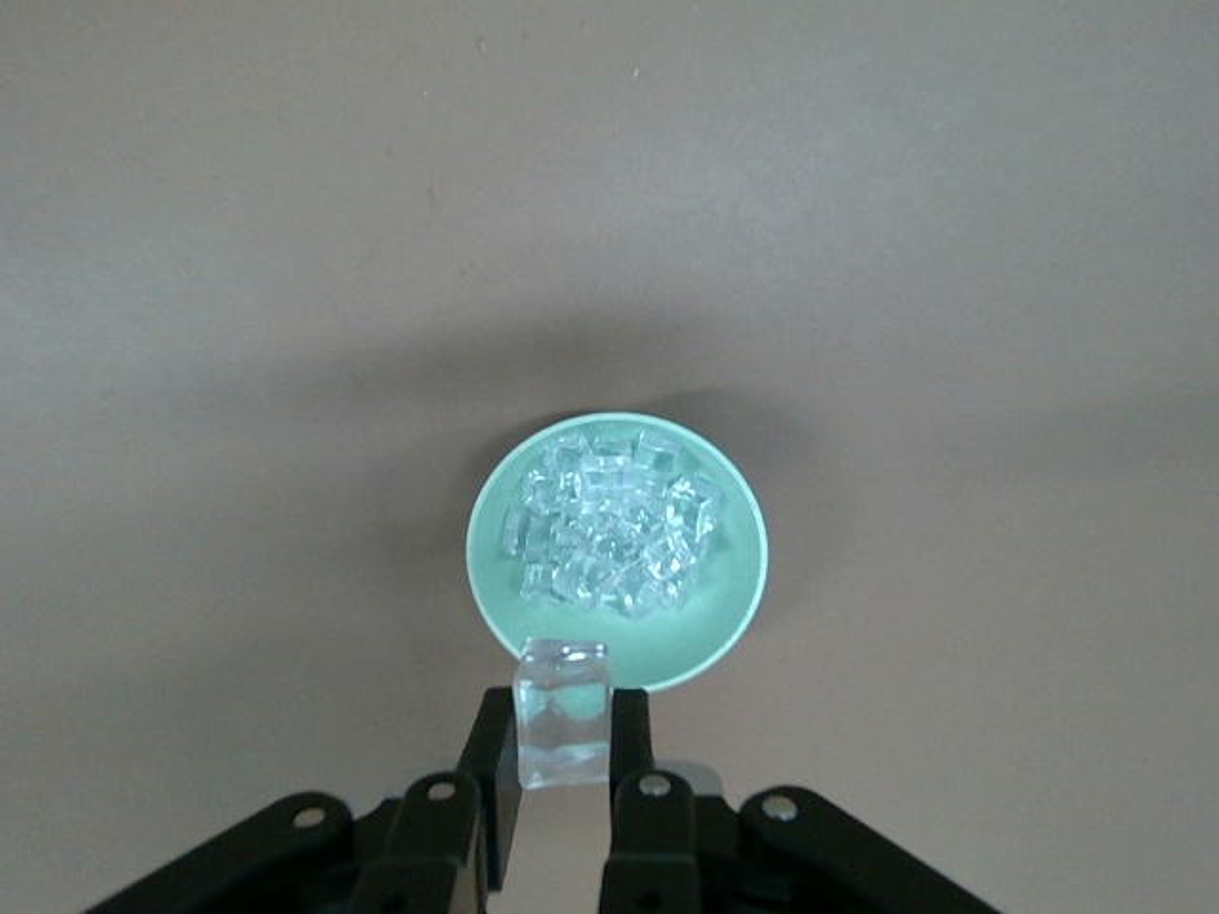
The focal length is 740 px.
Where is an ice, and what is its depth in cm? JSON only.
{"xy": [560, 686], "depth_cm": 15.0}
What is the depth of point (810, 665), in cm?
40.0
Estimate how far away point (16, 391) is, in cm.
37.6
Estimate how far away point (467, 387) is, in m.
0.367
